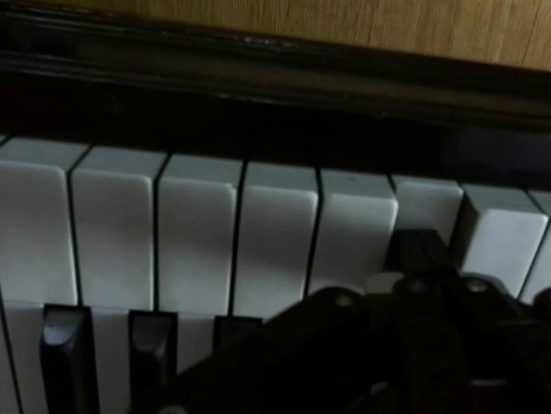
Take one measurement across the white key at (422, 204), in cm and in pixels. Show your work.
Actual span ≈ 1.6 cm
Endpoints: (416, 229), (429, 179)
Span in the image = √((429 - 416)² + (229 - 179)²) = 52 px
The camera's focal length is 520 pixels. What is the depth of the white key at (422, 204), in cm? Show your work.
Distance = focal length · actual span / span in the image = 520 · 1.6 / 52 = 16.0 cm
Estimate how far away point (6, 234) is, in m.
0.147
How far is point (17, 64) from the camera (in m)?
0.144
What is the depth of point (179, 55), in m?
0.177
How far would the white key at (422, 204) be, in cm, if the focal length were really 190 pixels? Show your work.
Distance = focal length · actual span / span in the image = 190 · 1.6 / 52 = 5.8 cm
